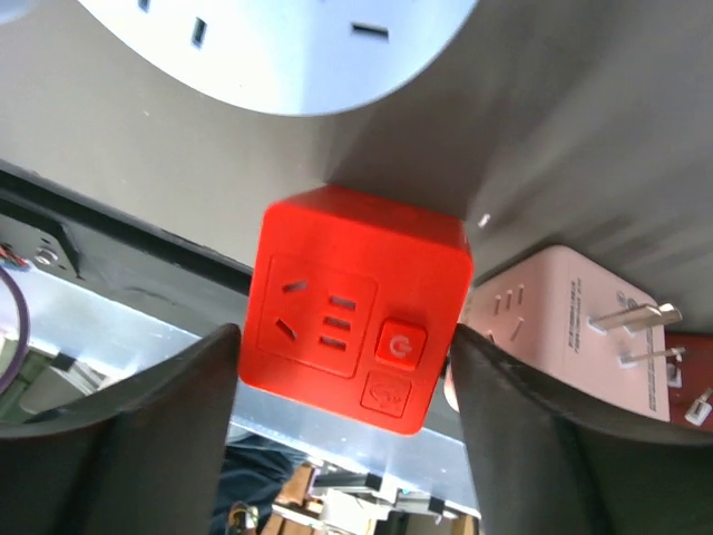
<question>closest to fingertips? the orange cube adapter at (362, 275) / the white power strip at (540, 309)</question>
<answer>the orange cube adapter</answer>
